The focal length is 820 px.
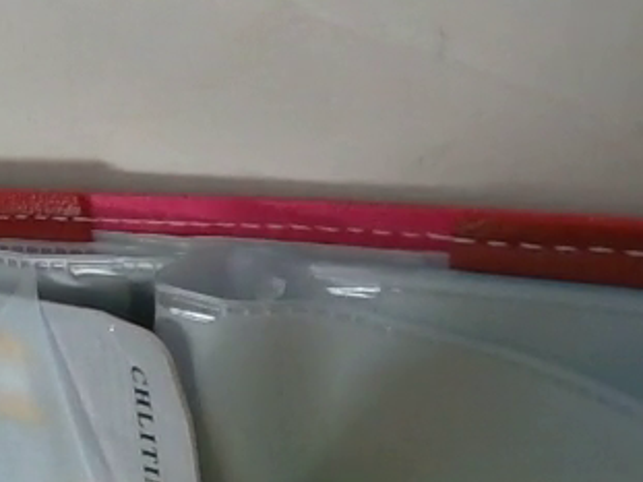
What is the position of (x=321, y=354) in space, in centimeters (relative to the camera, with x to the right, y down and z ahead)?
(0.0, 1.2, 8.8)

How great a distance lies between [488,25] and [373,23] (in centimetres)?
1.1

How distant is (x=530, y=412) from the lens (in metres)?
0.082

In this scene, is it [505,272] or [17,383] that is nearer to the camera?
[505,272]

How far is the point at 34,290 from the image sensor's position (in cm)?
9.7

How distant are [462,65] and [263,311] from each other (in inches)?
1.29

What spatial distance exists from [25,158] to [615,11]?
0.230ft

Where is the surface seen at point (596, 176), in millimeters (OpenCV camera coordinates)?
(25, -6, 76)

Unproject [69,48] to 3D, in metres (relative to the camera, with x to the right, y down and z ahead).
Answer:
(-0.029, -0.022, 0.095)

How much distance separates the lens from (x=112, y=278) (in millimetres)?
95

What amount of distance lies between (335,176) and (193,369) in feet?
0.089

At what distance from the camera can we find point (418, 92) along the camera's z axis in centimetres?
8.0

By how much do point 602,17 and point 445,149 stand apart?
0.018m

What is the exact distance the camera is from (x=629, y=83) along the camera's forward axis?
0.238ft

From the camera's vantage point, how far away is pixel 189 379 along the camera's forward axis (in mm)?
92

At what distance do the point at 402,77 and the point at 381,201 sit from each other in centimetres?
1.3

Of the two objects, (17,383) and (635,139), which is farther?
(17,383)

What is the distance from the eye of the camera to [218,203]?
9.0 centimetres

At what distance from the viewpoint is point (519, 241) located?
7.8 cm

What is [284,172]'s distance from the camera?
88 mm
